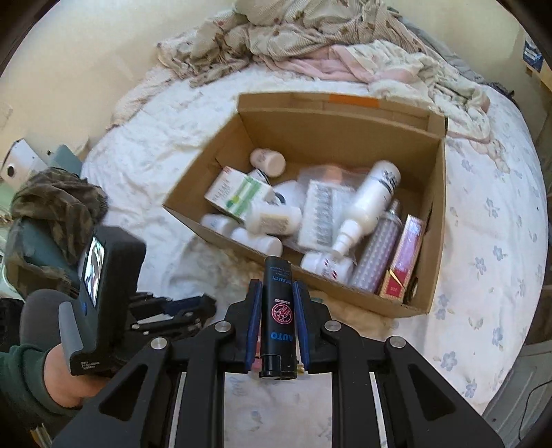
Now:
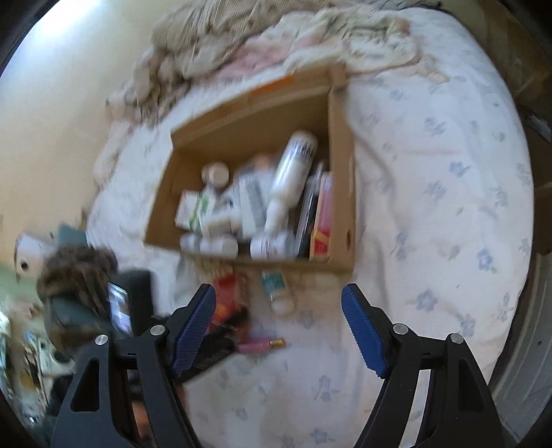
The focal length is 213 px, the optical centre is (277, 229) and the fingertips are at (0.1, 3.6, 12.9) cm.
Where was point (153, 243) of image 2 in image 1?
[173, 208]
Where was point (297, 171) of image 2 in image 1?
[382, 202]
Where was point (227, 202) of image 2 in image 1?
[279, 199]
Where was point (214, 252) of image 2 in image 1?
[253, 248]
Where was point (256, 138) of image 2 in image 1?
[334, 147]
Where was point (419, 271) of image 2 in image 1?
[450, 333]
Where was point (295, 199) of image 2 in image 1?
[371, 229]
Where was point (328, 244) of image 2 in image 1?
[401, 289]
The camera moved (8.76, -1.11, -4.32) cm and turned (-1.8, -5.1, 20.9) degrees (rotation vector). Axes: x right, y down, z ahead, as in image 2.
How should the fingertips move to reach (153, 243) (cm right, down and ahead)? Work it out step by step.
In image 1: (173, 208)
Lens distortion: too large to triangulate
Depth by eye ≈ 29.5 cm
Right of the camera ≈ -19.7 cm
Down from the camera ≈ 2.2 cm
Offset = (right, down, depth) − fingertips = (-19.7, 2.2, 29.5) − (0.1, 3.6, 12.9) = (-19.8, -1.4, 16.6) cm
Between the fingers? no
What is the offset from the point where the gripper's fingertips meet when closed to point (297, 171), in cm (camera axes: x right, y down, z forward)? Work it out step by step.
In image 1: (382, 202)
Lens distortion: too large to triangulate
Depth by eye ≈ 24.0 cm
Right of the camera ≈ 2.4 cm
Down from the camera ≈ -6.8 cm
Offset = (right, down, depth) − fingertips = (2.4, -6.8, 24.0) − (0.1, 3.6, 12.9) = (2.3, -10.4, 11.1) cm
Between the fingers? no
